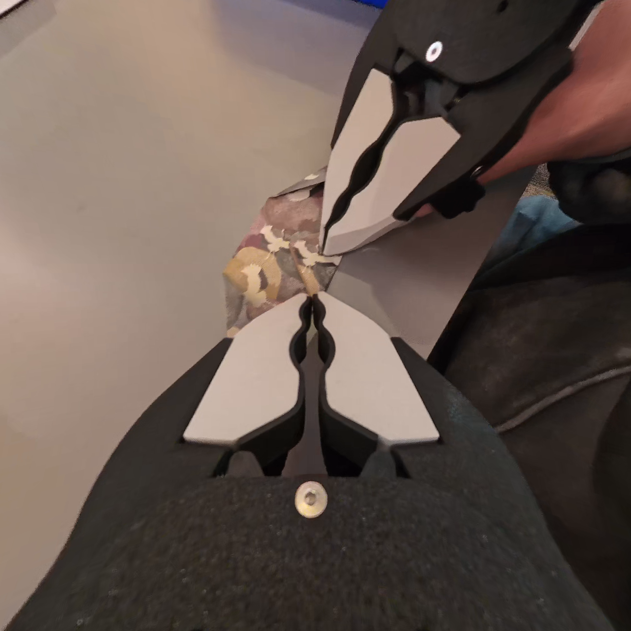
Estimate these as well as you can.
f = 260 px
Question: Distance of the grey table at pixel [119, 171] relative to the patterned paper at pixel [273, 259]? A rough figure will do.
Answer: 0.16 metres

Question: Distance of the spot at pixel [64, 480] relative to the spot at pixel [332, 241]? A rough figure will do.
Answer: 0.21 metres

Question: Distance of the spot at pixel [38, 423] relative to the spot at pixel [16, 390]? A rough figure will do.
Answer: 0.03 metres

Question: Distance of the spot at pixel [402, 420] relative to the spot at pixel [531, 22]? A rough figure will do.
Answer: 0.13 metres

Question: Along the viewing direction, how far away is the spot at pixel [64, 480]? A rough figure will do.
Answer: 0.15 metres

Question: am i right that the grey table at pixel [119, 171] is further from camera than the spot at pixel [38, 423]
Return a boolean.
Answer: true

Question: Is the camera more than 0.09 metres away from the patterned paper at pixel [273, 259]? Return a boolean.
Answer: true

